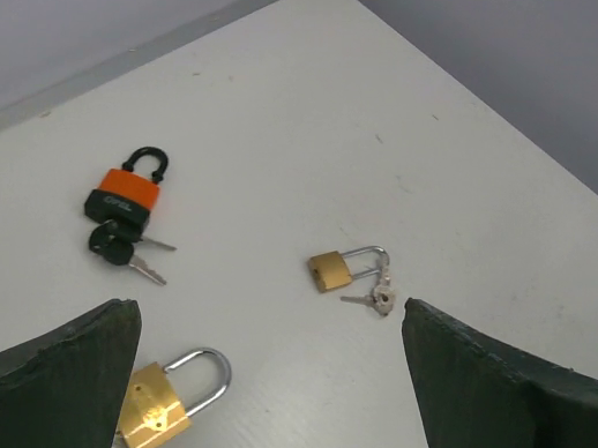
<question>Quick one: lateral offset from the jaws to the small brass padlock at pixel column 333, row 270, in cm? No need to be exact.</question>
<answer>right 5 cm</answer>
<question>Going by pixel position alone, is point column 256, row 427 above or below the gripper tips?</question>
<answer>below</answer>
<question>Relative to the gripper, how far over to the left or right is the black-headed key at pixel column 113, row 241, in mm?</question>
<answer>left 111 mm</answer>
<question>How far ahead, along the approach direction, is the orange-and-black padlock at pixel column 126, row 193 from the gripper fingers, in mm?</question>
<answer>168 mm</answer>
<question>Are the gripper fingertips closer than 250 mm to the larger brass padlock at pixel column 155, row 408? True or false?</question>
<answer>true</answer>
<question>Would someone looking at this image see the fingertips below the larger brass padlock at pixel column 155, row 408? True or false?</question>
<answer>false</answer>
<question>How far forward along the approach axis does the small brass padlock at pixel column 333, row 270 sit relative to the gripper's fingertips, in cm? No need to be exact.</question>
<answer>14 cm</answer>
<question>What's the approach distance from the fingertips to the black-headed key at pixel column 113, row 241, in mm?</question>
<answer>127 mm</answer>
